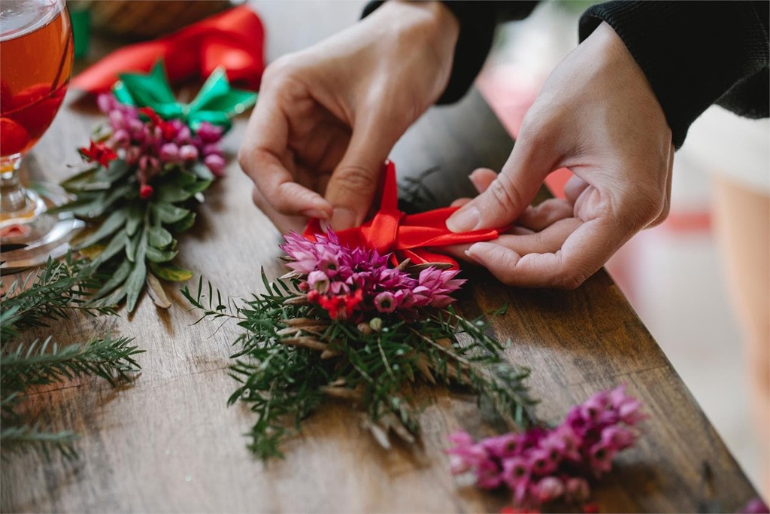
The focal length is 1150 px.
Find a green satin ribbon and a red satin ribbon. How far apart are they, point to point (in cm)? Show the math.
Green satin ribbon: at (191, 113), depth: about 64.6 cm
Red satin ribbon: at (405, 230), depth: about 53.4 cm
Gap across the image: about 13.6 cm
Depth gap = 64.6 - 53.4 = 11.2 cm
Distance = sqrt(gap across the image^2 + depth gap^2) = sqrt(13.6^2 + 11.2^2) = 17.6 cm
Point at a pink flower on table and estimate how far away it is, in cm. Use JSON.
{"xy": [560, 451], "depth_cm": 44.0}
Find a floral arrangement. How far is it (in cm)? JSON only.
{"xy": [149, 180], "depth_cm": 59.8}
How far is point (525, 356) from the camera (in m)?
0.494
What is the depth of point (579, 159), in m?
0.536
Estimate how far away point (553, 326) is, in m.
0.509
